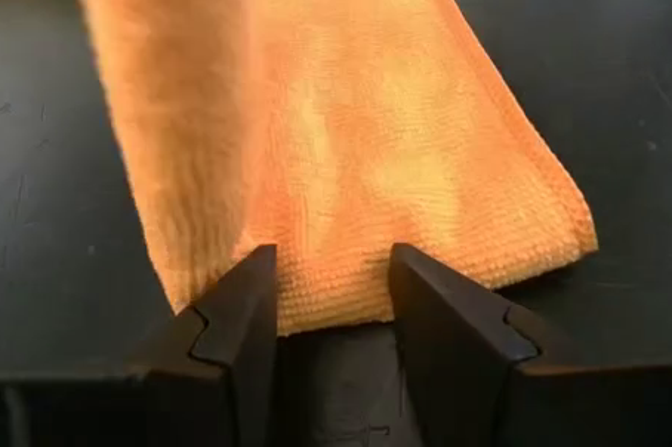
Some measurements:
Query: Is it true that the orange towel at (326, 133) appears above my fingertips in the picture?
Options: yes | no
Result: yes
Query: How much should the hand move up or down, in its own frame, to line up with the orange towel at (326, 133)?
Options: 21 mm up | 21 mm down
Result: 21 mm up
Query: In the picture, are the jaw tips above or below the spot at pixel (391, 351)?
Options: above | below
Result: above
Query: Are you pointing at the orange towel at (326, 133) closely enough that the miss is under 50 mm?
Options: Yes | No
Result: Yes
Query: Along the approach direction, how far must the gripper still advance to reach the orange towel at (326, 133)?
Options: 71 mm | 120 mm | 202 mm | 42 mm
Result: 42 mm
